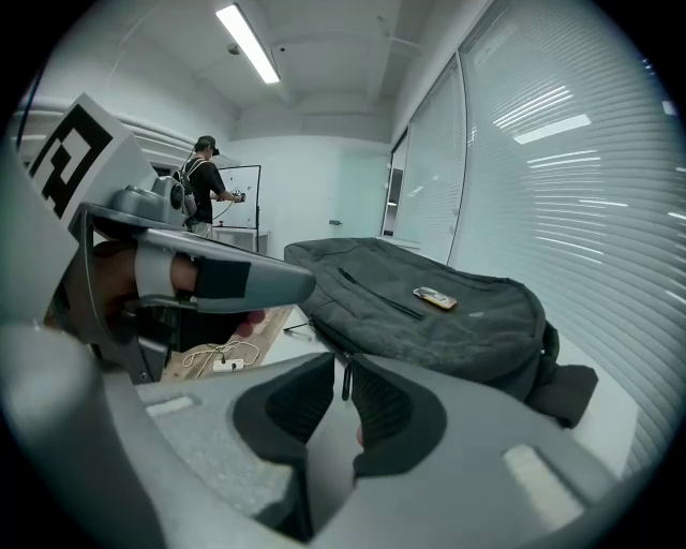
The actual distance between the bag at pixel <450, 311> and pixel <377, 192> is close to 2.78 m.
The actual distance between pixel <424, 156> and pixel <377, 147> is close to 1.69 m.
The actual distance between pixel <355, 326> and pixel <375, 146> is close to 3.17 m.
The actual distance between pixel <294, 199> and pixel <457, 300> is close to 2.95 m.
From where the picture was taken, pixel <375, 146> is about 2.34 m away.
